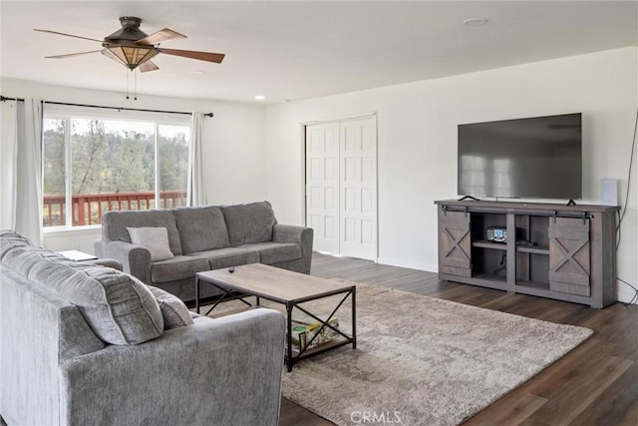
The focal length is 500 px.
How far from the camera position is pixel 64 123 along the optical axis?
21.6 ft

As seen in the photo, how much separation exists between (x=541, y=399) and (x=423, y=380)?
2.14 ft

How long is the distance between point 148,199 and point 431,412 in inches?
233

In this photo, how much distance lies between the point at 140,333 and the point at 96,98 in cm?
586

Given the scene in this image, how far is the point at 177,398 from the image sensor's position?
1.91 metres

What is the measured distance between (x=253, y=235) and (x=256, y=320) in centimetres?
365

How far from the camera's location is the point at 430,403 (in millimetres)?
2682

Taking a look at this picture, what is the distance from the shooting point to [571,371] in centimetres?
311

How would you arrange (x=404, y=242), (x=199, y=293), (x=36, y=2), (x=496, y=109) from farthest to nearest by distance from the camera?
(x=404, y=242), (x=496, y=109), (x=199, y=293), (x=36, y=2)

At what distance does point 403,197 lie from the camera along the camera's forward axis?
21.7 feet

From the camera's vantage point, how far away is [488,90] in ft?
18.5

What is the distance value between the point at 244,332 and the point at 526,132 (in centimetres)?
412

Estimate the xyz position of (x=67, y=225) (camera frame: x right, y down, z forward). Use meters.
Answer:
(-3.39, 0.17, 6.68)

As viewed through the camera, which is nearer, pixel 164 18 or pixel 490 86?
pixel 164 18

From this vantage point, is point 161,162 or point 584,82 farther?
point 161,162

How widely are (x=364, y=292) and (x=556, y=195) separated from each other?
215cm

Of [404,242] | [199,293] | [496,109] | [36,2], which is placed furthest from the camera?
[404,242]

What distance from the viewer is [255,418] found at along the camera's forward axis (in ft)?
7.09

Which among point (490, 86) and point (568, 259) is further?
point (490, 86)

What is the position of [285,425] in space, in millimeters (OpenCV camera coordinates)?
(-168, 1066, 2490)

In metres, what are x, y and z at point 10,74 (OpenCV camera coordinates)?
(-3.58, -1.61, 5.75)

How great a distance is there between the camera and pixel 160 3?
338cm

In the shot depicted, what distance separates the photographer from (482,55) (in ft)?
16.1
